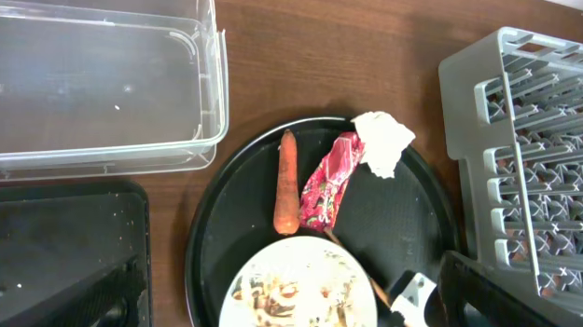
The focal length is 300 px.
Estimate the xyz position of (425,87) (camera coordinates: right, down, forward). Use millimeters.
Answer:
(217, -124, 484)

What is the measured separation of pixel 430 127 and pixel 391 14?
197mm

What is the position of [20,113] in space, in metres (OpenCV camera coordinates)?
(-0.282, -0.053, 0.315)

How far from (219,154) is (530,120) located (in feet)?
1.542

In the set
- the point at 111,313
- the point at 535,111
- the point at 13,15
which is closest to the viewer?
the point at 111,313

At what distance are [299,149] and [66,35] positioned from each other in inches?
11.76

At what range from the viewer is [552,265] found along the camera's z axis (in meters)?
0.457

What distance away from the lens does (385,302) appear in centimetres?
37.9

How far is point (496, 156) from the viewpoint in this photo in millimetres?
407

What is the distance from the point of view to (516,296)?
65mm

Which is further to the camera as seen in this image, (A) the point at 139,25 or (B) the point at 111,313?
(A) the point at 139,25

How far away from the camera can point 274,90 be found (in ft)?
1.338

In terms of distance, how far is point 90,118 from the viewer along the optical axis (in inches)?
13.11

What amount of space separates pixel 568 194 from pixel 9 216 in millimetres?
771

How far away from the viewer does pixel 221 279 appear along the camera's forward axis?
1.122 feet

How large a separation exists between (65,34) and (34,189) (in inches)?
6.93

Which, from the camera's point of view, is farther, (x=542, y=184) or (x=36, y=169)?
(x=542, y=184)

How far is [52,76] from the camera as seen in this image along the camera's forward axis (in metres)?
0.329

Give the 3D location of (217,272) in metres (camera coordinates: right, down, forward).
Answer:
(-0.083, 0.123, 0.342)

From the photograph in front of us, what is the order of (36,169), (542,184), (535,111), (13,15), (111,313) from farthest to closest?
(542,184) > (535,111) > (13,15) > (36,169) > (111,313)

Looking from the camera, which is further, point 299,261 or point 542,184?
point 542,184

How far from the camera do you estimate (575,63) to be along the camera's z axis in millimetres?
495

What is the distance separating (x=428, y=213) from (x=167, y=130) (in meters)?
0.370
